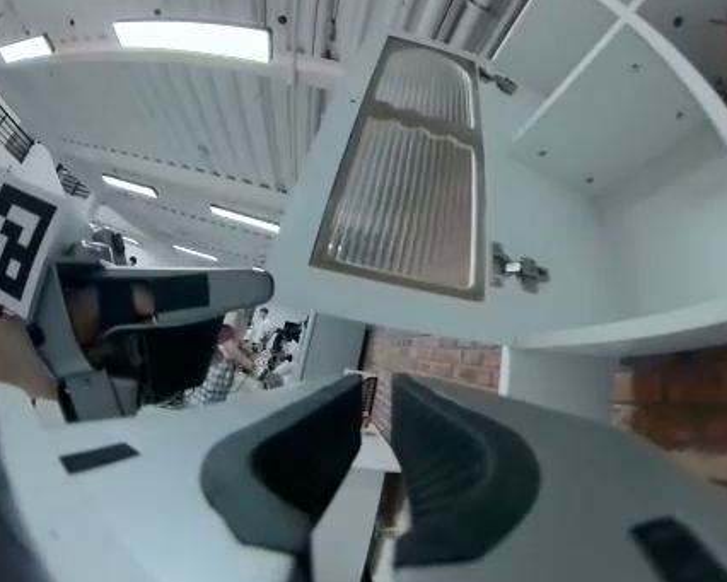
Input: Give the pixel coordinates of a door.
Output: (410, 188)
